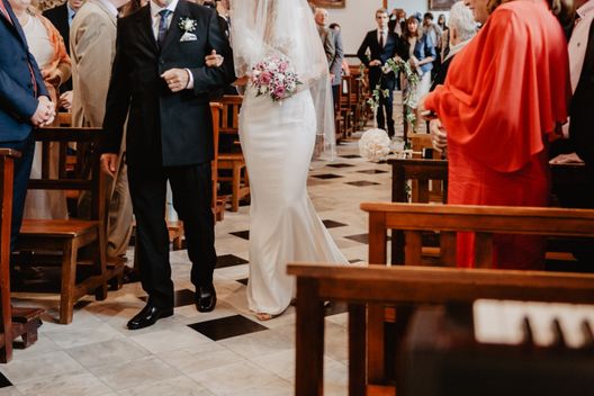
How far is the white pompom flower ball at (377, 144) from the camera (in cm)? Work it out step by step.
Edge pixels: (375, 127), (375, 162)
Actual size ≈ 16.8 cm
Size in pixels = 162 - 127 = 35 px
Focal length ≈ 790 px
Depth = focal length × actual size / size in pixels = 790 × 16.8 / 35 = 379.2 cm
